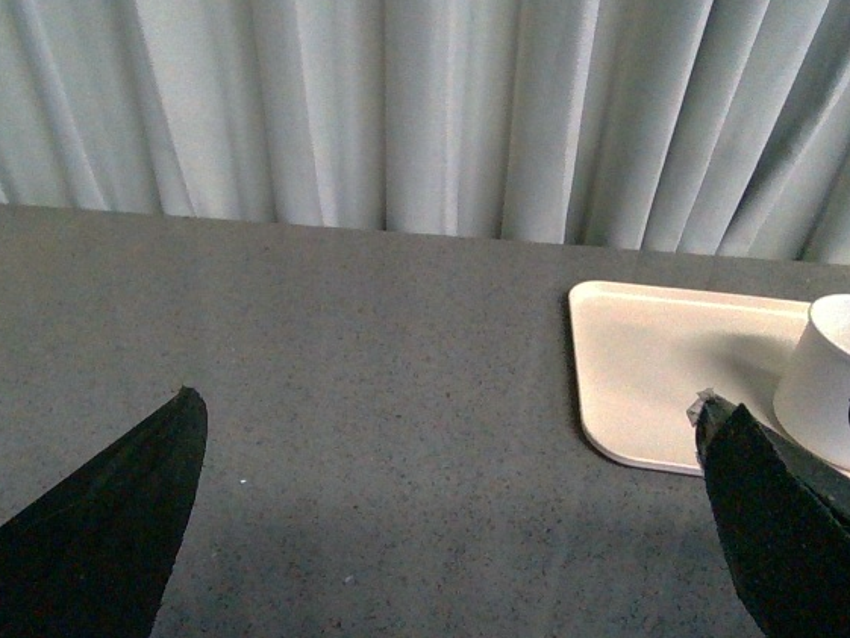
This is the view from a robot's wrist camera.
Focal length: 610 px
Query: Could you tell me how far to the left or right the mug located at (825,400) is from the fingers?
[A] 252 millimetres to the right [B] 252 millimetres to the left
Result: A
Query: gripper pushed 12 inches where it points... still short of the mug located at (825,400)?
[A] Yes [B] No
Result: B
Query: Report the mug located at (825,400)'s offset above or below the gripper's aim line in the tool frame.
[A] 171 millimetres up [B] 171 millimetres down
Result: B
